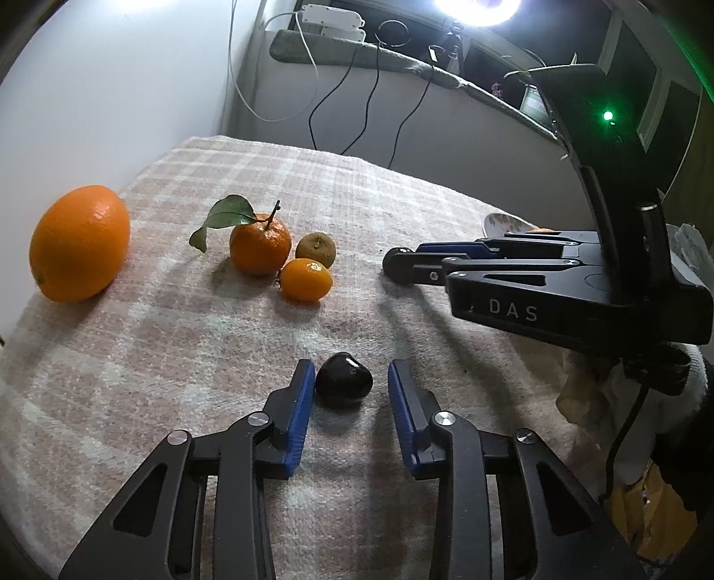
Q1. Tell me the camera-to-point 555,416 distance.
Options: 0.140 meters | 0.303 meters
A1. 0.140 meters

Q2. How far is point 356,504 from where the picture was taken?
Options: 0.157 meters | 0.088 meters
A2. 0.088 meters

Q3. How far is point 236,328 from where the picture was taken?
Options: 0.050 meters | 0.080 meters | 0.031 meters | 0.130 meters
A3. 0.130 meters

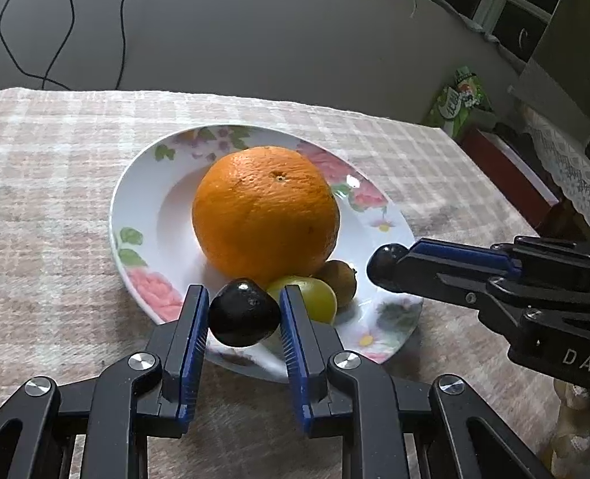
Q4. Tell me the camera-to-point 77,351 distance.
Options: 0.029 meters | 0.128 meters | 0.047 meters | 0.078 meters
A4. 0.128 meters

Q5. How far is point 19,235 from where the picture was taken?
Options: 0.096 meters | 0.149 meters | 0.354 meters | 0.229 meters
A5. 0.149 meters

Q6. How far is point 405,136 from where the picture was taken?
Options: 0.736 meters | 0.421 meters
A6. 0.421 meters

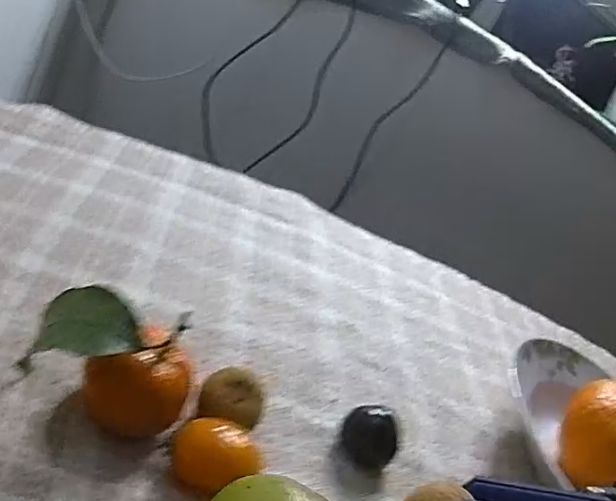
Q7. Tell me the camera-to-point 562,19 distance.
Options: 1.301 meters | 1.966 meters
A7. 1.301 meters

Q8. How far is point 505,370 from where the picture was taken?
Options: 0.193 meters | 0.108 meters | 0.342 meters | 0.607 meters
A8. 0.342 meters

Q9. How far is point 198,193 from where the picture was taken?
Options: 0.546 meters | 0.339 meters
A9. 0.339 meters

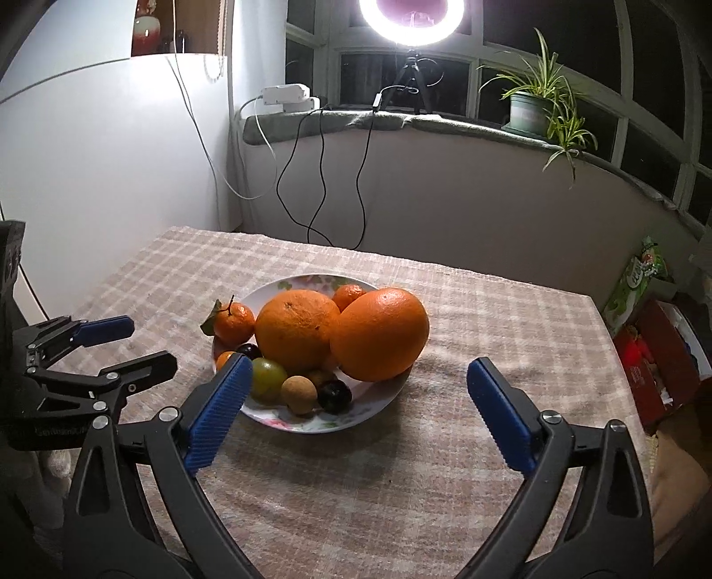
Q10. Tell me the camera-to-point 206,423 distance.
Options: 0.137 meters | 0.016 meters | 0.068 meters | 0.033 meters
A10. 0.068 meters

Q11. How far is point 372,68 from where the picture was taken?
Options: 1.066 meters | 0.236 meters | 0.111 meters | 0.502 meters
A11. 1.066 meters

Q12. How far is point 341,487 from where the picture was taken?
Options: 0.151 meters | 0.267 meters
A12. 0.151 meters

